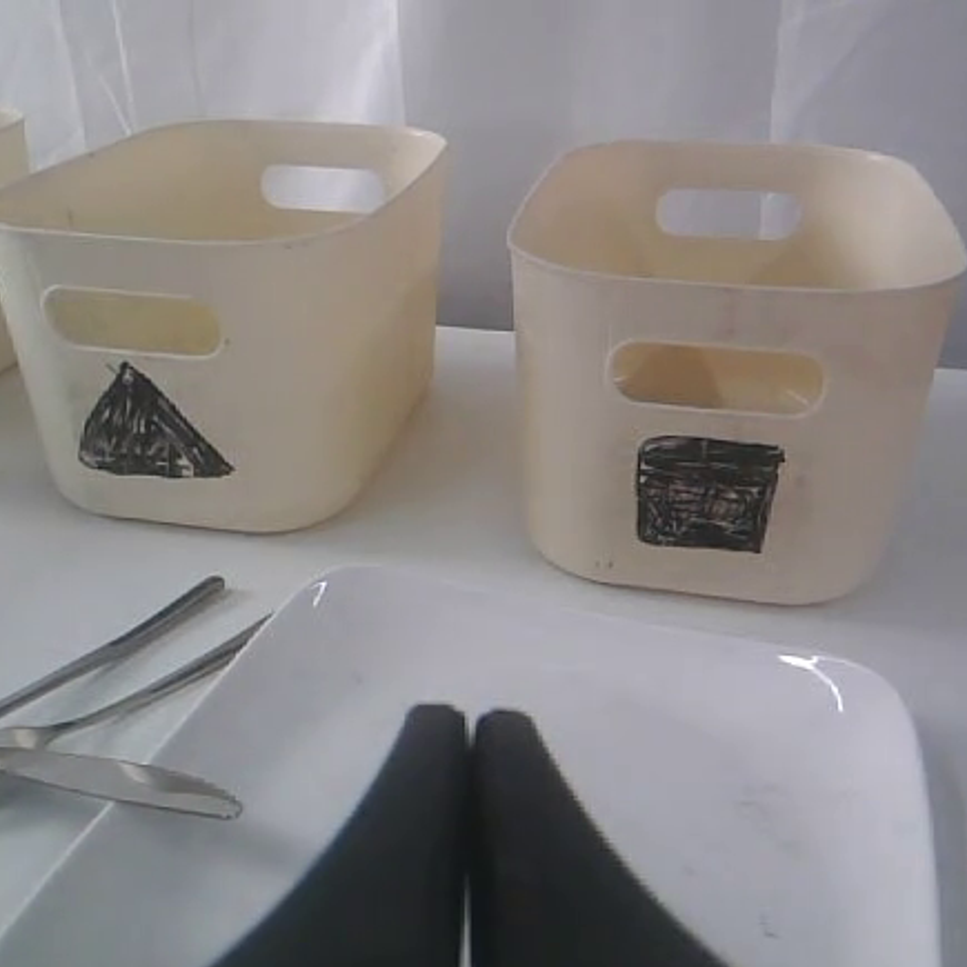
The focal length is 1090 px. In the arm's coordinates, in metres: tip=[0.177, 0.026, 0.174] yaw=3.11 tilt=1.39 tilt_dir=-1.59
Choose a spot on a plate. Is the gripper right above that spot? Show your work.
Plate: at (694, 776)
Where the gripper would land: below the picture
Gap right in the picture ~ 0.069 m
Gap up in the picture ~ 0.178 m
Picture right, in the arm's axes = (cos(yaw), sin(yaw)) = (cos(3.11), sin(3.11)) = (-1.000, 0.032)
Picture up, in the arm's axes = (-sin(yaw), cos(yaw)) = (-0.032, -1.000)
Move = gap right * picture right + gap up * picture up = 0.069 * (-1.000, 0.032) + 0.178 * (-0.032, -1.000) = (-0.075, -0.176) m
New position = tip + move = (0.177, 0.026) + (-0.075, -0.176) = (0.102, -0.150) m
Distance to move = sqrt((-0.075)**2 + (-0.176)**2) = 0.191 m
Lined up (within 0.02 m)? 0.191 >= 0.02, so no
